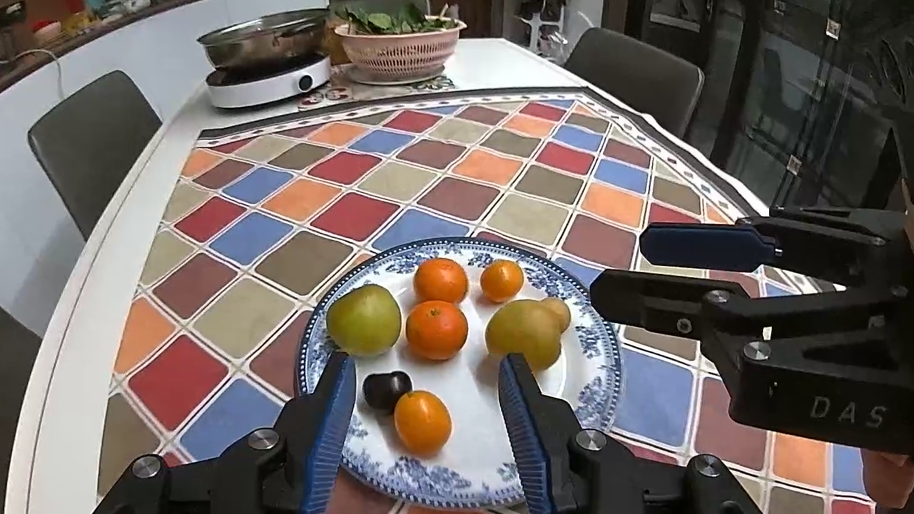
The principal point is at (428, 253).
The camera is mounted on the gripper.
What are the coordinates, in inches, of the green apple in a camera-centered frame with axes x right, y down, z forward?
-1.5, 1.5, 9.7

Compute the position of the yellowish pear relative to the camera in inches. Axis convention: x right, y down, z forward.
2.3, 1.7, 9.2

